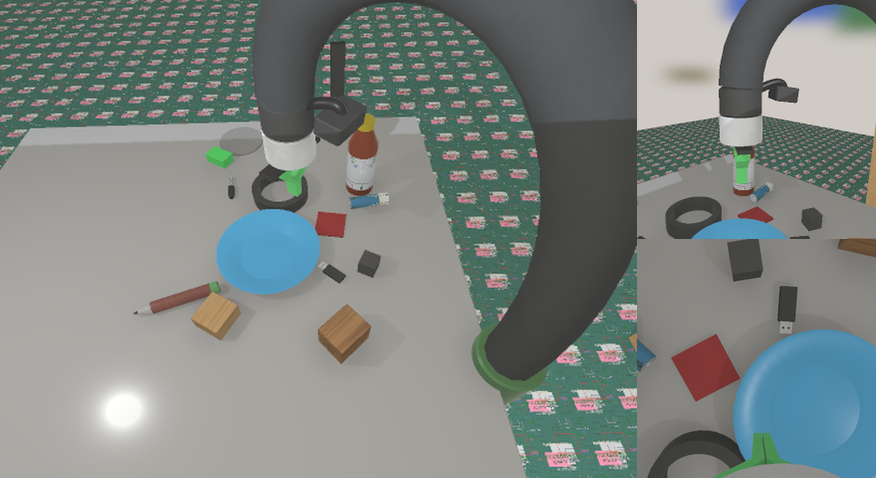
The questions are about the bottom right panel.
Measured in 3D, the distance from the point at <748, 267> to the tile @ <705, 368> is 4.1 inches.
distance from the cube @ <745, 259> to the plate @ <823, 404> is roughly 6.3 inches
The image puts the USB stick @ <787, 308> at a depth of 8.9 inches.
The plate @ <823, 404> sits 9.5 inches from the camera.
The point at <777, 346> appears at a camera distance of 8.5 inches.
